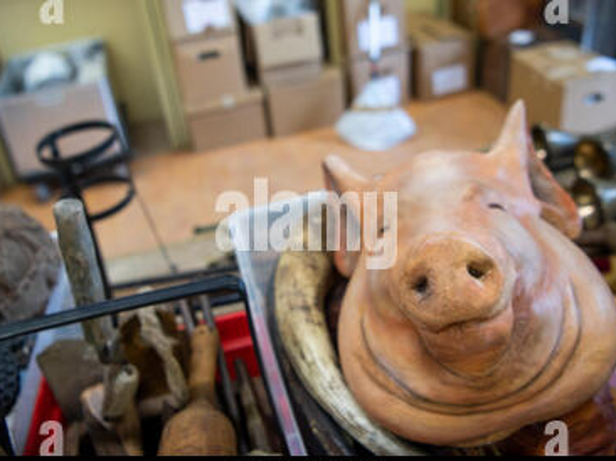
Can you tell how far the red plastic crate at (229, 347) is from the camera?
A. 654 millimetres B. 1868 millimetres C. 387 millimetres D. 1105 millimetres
D

